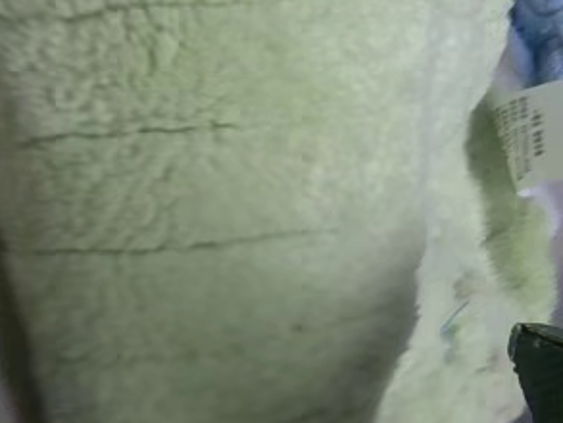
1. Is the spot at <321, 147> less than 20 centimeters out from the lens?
Yes
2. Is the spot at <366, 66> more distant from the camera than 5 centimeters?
Yes
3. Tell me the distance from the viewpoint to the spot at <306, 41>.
Around 8.6 centimeters
